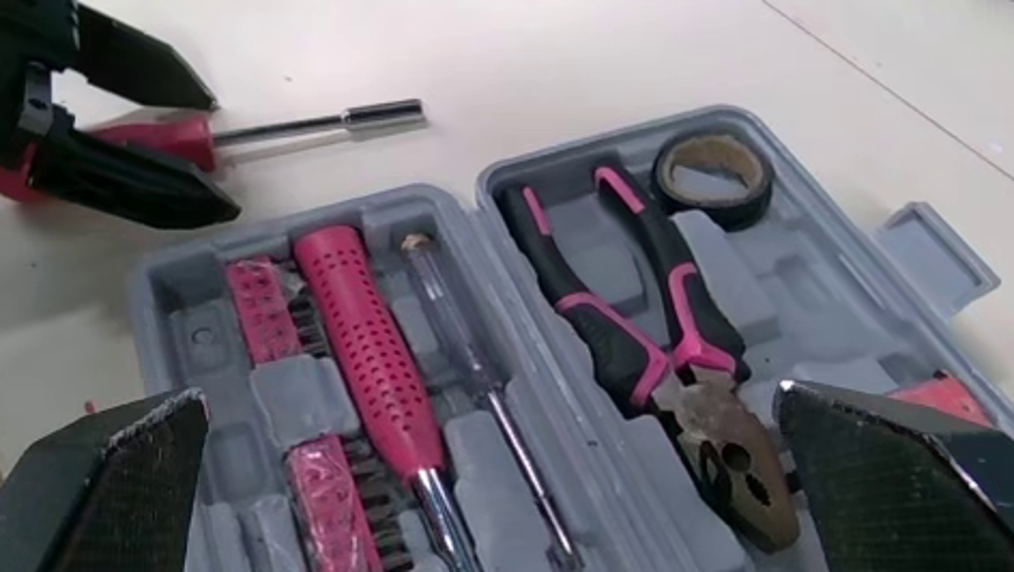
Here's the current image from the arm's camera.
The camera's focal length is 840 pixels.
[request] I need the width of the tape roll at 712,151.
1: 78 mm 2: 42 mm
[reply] 2
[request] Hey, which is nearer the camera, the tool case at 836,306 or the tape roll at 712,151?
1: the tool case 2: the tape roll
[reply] 1
